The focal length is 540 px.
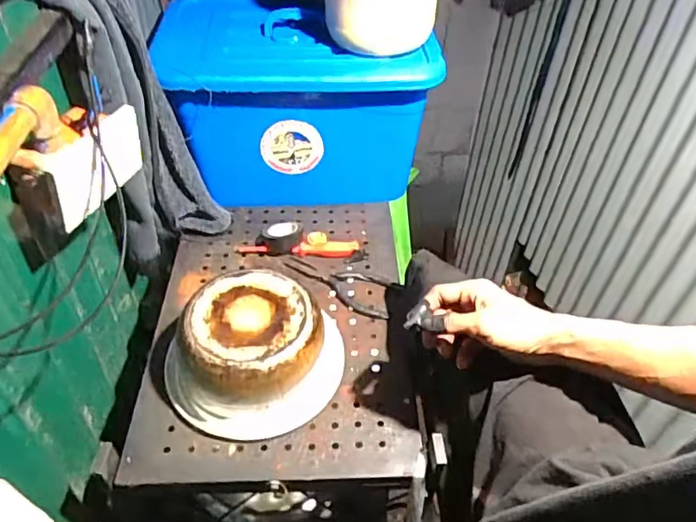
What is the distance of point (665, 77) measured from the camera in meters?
1.142

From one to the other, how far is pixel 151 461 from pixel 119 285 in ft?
1.049

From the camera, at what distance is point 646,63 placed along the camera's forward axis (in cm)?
121.1

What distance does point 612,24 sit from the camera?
1.340 metres

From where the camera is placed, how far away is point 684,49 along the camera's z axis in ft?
3.585

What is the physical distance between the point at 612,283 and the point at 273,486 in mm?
1139

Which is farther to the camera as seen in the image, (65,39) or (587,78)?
(587,78)

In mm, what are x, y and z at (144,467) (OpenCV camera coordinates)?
(-204, 207, 551)

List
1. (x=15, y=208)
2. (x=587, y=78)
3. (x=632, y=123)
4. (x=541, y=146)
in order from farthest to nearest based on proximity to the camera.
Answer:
(x=541, y=146)
(x=587, y=78)
(x=632, y=123)
(x=15, y=208)

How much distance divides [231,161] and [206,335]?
0.310 meters

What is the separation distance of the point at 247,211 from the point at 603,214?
99.4 cm

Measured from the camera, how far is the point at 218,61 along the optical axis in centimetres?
70.2

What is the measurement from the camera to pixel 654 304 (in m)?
1.207

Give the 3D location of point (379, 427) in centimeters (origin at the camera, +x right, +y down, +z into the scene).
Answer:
(3.4, 18.1, 59.0)

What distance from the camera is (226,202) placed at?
82.5cm

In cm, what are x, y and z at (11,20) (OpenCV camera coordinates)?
(-30.2, -21.6, 49.2)

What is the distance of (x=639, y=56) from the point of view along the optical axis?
1.243m

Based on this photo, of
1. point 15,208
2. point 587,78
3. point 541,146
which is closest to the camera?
point 15,208

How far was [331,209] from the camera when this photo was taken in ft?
2.760

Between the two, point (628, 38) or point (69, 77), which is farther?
point (628, 38)

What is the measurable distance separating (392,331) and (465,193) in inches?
65.32

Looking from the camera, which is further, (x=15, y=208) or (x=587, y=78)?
(x=587, y=78)

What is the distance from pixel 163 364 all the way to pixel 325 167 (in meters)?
0.352
